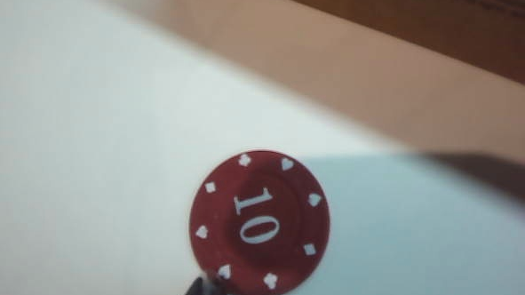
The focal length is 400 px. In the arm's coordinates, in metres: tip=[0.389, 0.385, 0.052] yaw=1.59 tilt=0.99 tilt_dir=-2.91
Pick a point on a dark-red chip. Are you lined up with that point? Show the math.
Dark-red chip: at (258, 223)
Going straight down, the gripper lands at: (225, 281)
Offset right in the picture ≈ 0.009 m
Offset up in the picture ≈ 0.014 m
Picture right, in the arm's axes = (cos(yaw), sin(yaw)) = (cos(1.59), sin(1.59)) = (-0.019, 1.000)
Picture up, in the arm's axes = (-sin(yaw), cos(yaw)) = (-1.000, -0.019)
Move = offset right × picture right + offset up × picture up = 0.009 × (-0.019, 1.000) + 0.014 × (-1.000, -0.019) = (-0.014, 0.009) m
Goal = tip + move = (0.389, 0.385) + (-0.014, 0.009) = (0.375, 0.394) m
Distance to move = √((-0.014)² + 0.009²) = 0.017 m
Lined up (within 0.02 m)? 0.017 < 0.02, so yes
